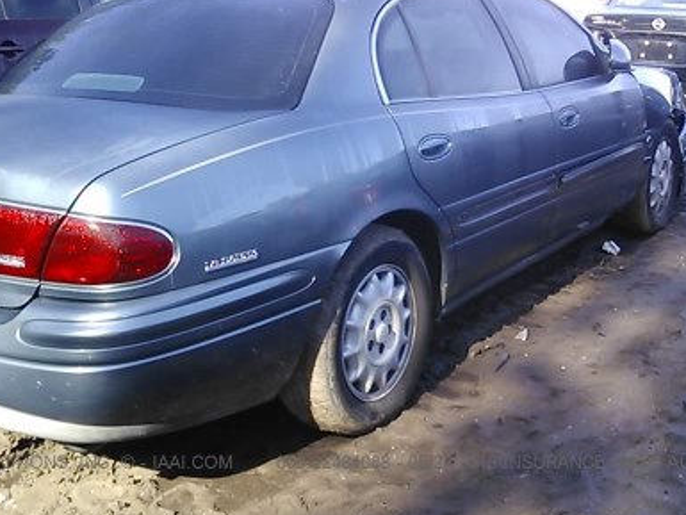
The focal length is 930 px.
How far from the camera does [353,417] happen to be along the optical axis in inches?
127

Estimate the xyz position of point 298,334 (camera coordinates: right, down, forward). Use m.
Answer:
(-0.14, 0.24, 2.90)

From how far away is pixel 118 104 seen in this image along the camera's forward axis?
9.85 feet

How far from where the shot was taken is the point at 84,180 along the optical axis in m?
2.43

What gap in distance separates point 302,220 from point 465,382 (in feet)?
4.25

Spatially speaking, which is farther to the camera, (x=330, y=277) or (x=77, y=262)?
(x=330, y=277)

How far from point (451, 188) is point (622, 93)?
6.46 feet

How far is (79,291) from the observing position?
95.6 inches

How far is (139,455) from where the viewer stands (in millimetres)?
3155

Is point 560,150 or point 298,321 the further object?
point 560,150

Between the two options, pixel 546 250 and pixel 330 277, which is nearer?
pixel 330 277

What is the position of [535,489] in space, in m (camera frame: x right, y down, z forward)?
(0.61, 0.74, 3.05)

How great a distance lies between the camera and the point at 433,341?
4178 millimetres

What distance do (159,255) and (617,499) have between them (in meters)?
1.64

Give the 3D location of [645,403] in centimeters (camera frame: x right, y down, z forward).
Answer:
(115, 56, 364)

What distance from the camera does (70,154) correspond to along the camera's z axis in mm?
2555

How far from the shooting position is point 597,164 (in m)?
4.70

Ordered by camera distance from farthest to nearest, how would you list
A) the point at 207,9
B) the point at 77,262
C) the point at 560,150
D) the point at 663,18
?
the point at 663,18
the point at 560,150
the point at 207,9
the point at 77,262

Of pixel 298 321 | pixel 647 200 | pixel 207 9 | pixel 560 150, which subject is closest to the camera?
pixel 298 321

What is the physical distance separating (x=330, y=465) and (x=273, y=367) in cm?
50

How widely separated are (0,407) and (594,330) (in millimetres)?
2792

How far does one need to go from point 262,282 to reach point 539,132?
1889 mm

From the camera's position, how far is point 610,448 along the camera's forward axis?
3.31 m
